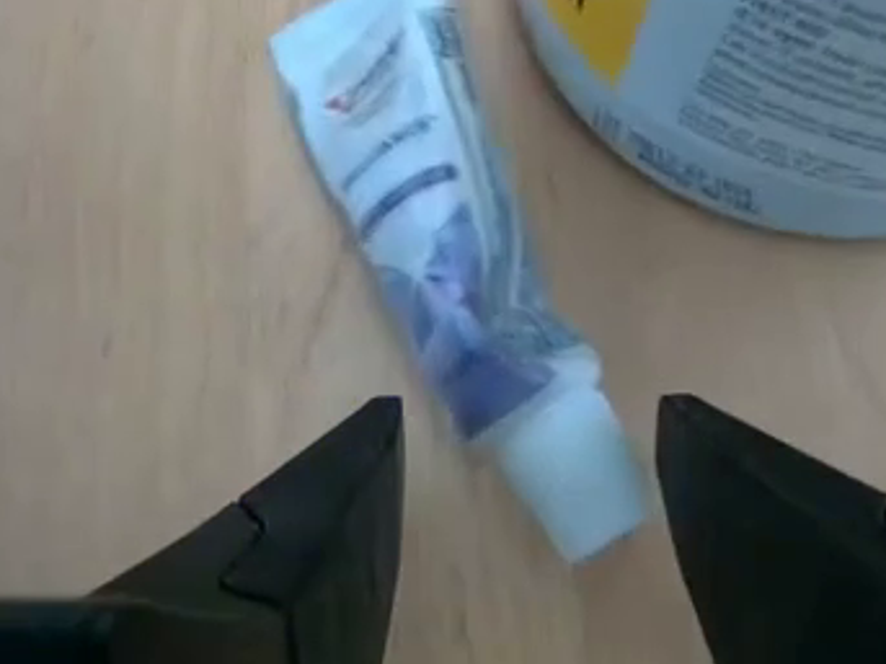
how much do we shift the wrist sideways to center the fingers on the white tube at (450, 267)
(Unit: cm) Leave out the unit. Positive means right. -1.0
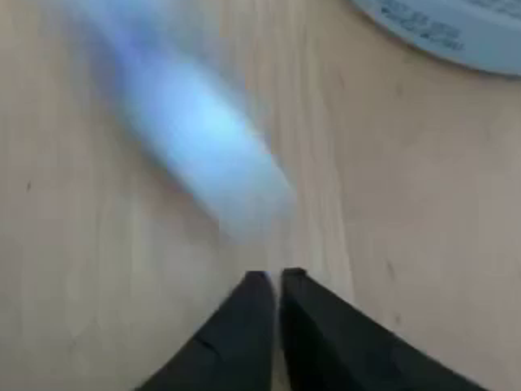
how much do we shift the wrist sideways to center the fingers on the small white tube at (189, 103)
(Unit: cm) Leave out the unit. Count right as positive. -1.7
